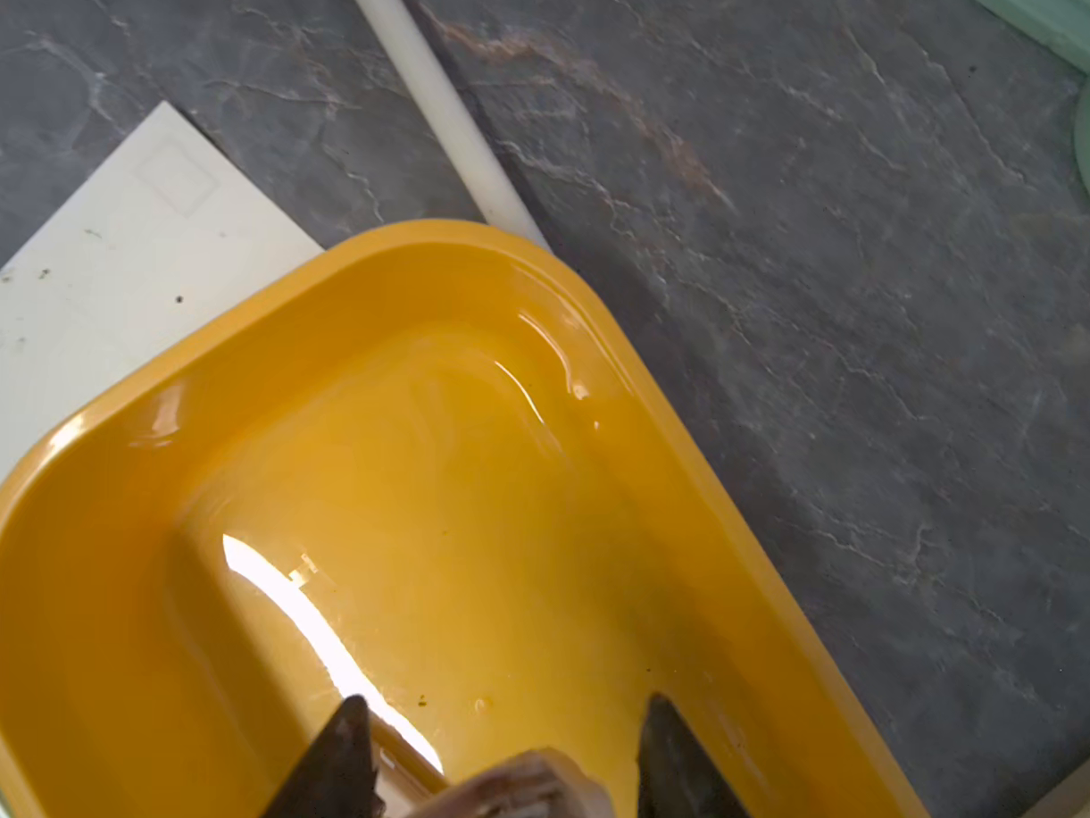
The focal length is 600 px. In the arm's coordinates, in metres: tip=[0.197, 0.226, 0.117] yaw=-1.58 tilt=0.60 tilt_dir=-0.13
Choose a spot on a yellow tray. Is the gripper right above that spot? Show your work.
Yellow tray: pixel (29, 520)
Where the gripper would land: (476, 603)
Error right in the picture ≈ -0.103 m
Error up in the picture ≈ 0.027 m
Picture right, in the arm's axes = (cos(yaw), sin(yaw)) = (cos(-1.58), sin(-1.58)) = (-0.009, -1.000)
Picture up, in the arm's axes = (-sin(yaw), cos(yaw)) = (1.000, -0.009)
Move = error right * picture right + error up * picture up = -0.103 * (-0.009, -1.000) + 0.027 * (1.000, -0.009) = (0.028, 0.103) m
Goal = tip + move = (0.197, 0.226) + (0.028, 0.103) = (0.225, 0.329) m
Length of the move = sqrt(0.028^2 + 0.103^2) = 0.107 m
Lined up (within 0.02 m)? 0.107 >= 0.02, so no
